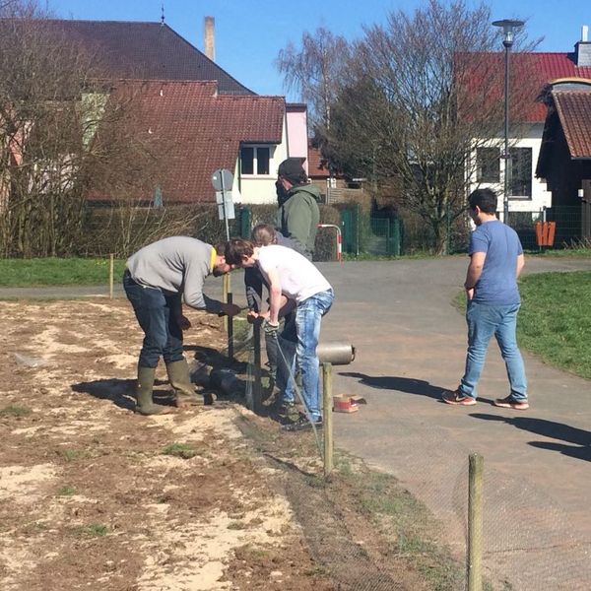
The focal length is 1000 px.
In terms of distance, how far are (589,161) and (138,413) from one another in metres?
24.4

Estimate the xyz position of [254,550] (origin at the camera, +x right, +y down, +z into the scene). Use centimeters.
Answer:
(-20, 125, 491)

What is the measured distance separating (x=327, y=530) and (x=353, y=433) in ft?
7.17

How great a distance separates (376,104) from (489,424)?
2344cm

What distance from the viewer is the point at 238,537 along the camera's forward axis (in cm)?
512

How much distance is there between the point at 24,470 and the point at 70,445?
2.26 ft

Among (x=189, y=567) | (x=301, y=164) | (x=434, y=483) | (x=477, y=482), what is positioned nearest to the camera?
(x=477, y=482)

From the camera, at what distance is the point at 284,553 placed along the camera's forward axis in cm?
486

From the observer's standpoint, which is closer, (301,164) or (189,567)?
(189,567)

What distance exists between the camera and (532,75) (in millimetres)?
33844

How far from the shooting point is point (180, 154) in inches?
1261

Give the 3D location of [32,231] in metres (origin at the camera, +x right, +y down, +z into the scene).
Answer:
(-7.05, -1.71, 26.83)

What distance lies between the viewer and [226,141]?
4362 cm

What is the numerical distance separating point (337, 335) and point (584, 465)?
6.02m

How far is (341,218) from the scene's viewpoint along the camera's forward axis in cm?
3041

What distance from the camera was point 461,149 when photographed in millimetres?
29609

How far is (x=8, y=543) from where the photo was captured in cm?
512

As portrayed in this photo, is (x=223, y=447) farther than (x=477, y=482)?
Yes

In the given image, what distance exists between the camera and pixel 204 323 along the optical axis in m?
13.4

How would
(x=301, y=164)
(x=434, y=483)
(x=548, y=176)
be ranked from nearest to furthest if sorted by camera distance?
1. (x=434, y=483)
2. (x=301, y=164)
3. (x=548, y=176)

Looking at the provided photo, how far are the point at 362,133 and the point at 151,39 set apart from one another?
99.1ft

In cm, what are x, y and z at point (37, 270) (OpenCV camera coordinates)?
(-576, -56, 2233)

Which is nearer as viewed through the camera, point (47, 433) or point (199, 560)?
point (199, 560)
